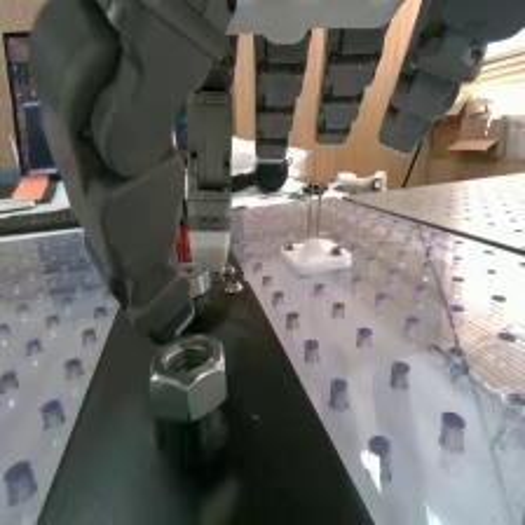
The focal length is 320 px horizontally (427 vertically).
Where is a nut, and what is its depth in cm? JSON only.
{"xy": [188, 376], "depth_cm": 7.7}
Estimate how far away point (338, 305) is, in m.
0.165
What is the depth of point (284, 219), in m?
0.360
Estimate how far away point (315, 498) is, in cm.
7.0
